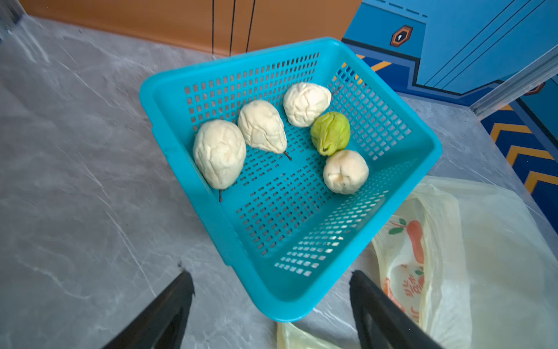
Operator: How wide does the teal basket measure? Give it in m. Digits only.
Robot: 0.266
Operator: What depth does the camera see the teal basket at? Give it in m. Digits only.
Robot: 0.281
